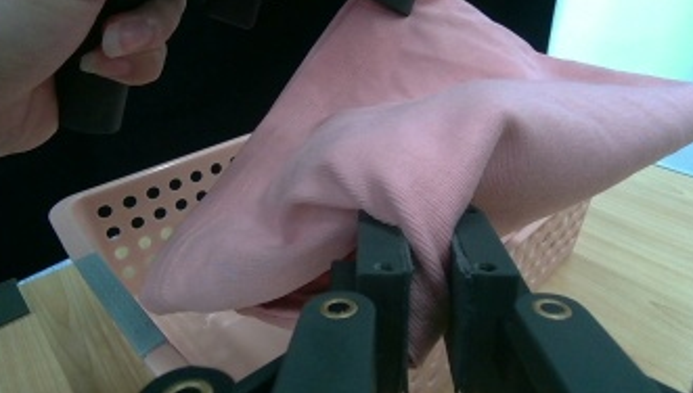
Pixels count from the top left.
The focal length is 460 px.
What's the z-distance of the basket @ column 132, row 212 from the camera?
294 millimetres
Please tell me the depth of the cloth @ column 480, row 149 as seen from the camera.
93 millimetres
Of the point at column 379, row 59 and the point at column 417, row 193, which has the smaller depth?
the point at column 417, row 193
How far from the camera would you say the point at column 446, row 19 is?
194 millimetres
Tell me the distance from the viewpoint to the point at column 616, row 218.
373 millimetres
